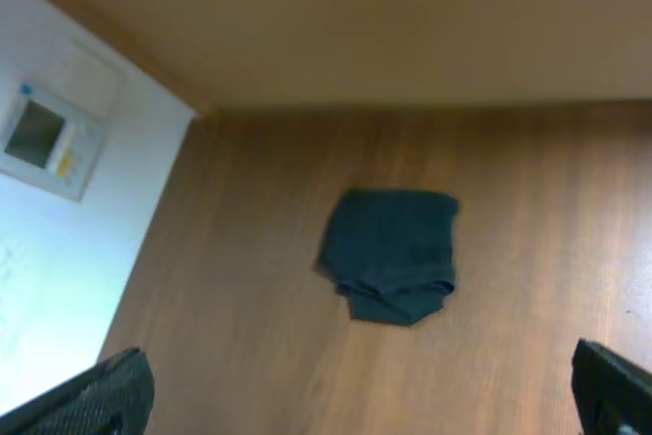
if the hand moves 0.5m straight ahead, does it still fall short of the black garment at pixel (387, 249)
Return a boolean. false
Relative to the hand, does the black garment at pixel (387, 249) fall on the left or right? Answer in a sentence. For alignment with the black garment at pixel (387, 249), the direction of travel is right.
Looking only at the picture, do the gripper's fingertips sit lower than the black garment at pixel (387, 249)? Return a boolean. True.
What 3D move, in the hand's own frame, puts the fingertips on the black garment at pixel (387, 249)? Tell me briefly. Move 0.046m right, 0.154m down and 0.343m forward.
